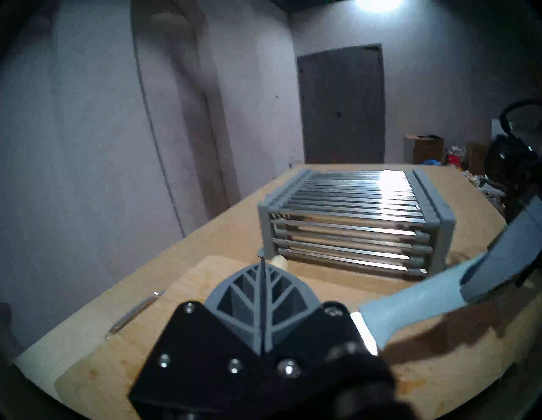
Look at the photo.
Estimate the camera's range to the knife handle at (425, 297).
8.1 centimetres
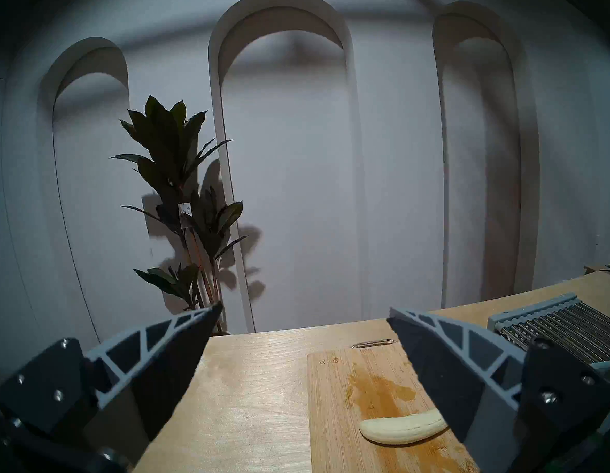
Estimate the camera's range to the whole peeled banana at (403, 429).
25.3 centimetres
